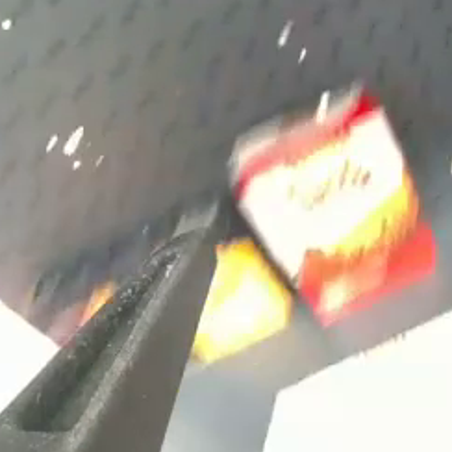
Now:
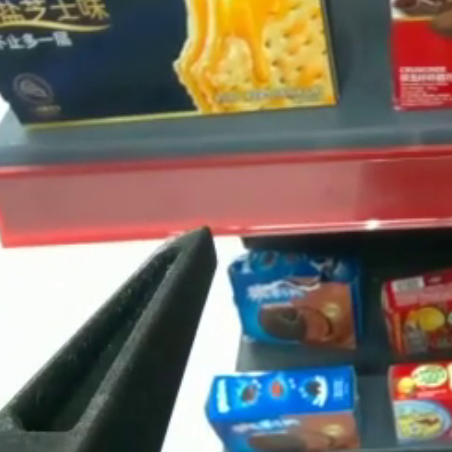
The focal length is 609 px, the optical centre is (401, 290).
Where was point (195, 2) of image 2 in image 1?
out of view
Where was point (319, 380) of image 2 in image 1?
out of view
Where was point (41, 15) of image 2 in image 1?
out of view
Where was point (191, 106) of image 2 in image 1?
out of view
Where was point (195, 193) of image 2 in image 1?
out of view
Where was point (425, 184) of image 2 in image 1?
out of view
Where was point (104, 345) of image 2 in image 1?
on the gripper
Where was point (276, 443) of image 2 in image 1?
out of view
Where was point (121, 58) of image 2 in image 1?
out of view
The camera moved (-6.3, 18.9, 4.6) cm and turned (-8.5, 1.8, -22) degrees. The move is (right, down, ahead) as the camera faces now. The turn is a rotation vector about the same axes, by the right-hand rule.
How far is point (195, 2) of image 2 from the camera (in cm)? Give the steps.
Same point in image 1: out of view, so can't triangulate
Depth ≈ 25.4 cm
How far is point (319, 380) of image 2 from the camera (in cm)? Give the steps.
Same point in image 1: out of view, so can't triangulate
Depth ≈ 55.7 cm
